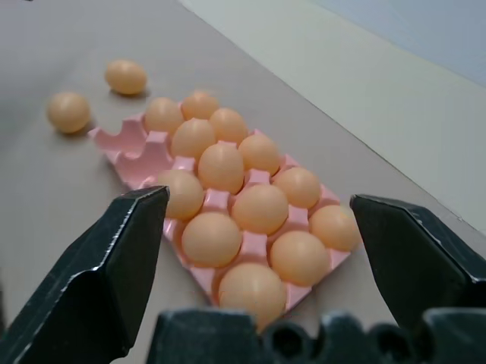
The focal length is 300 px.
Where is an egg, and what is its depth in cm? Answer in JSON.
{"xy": [252, 288], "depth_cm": 18.6}
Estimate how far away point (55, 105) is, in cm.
29.5
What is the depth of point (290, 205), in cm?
23.9
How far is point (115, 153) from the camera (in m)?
0.259
